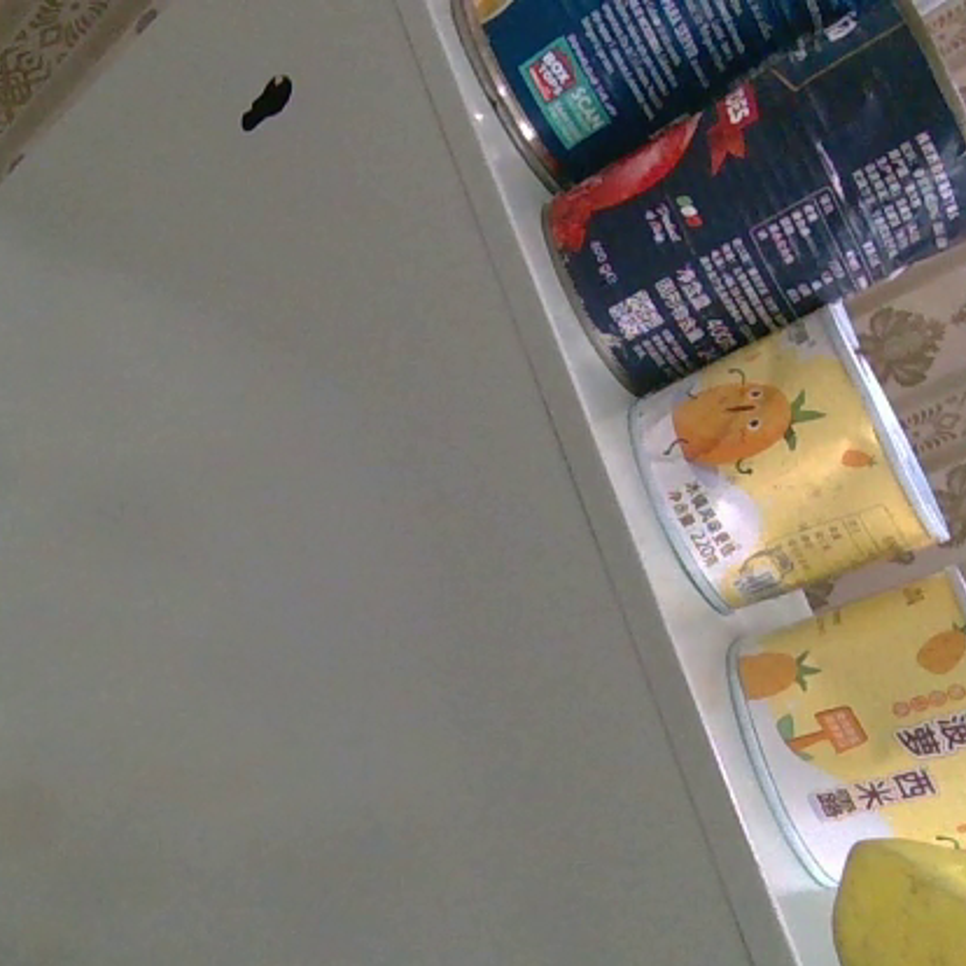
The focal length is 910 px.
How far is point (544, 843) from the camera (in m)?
0.24
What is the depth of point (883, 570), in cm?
74.1
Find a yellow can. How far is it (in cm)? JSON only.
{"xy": [887, 724], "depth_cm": 23.3}
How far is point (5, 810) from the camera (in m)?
0.39
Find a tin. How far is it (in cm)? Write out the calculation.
Pixel: (836, 169)
Edge pixels: (718, 103), (818, 303)
Span in pixels = sqrt((818 - 718)**2 + (303 - 103)**2) = 224 px
Physical span ~ 6.3 cm
Depth = focal length * physical span / span in pixels = 910 * 6.3 / 224 = 25.6 cm
